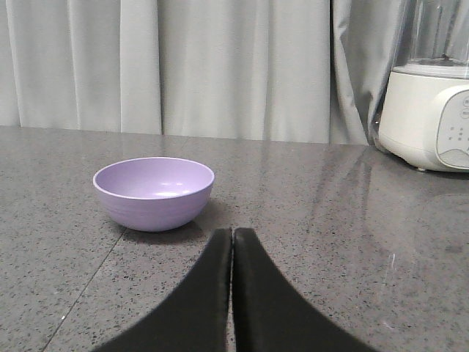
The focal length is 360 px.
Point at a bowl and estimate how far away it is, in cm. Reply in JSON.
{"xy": [154, 191], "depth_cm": 46.8}
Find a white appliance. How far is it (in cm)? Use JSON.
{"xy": [429, 117], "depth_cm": 60.7}
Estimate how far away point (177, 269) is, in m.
0.35
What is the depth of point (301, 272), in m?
0.35
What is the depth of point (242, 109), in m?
0.82
